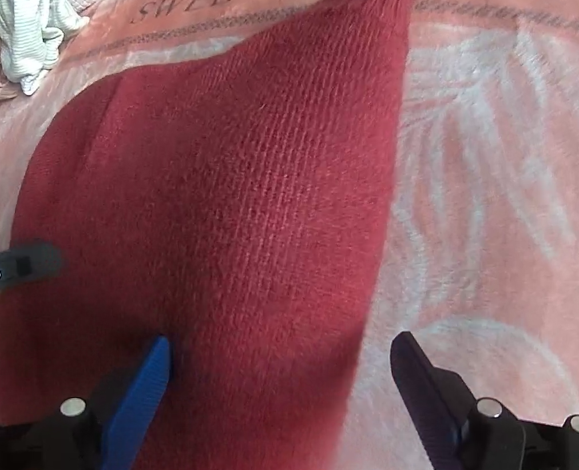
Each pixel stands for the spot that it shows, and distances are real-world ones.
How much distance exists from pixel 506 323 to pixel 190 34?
313 millimetres

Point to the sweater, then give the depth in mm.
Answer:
[224, 187], 118 mm

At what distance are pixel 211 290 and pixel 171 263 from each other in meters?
0.022

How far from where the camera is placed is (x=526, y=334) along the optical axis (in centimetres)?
11.7

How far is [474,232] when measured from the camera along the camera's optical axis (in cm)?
13.9

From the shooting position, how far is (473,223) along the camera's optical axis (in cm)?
14.0

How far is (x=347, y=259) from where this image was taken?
0.117 metres

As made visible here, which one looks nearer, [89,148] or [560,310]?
[560,310]

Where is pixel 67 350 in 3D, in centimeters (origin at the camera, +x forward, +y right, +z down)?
(14.2, -10.9, 5.6)

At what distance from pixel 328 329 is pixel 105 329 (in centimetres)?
9.5

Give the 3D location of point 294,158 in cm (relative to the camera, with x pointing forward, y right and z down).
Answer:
(11.7, 0.2, -2.6)

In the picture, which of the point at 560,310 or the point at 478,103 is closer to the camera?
the point at 560,310

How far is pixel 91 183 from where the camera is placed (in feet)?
0.540

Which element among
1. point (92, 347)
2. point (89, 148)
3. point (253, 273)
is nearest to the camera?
point (253, 273)

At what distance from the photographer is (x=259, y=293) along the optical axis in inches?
4.31

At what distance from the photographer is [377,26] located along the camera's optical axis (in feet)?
0.430

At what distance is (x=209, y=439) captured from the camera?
0.103 meters

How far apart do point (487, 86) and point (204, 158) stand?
147mm

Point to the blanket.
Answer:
(537,159)
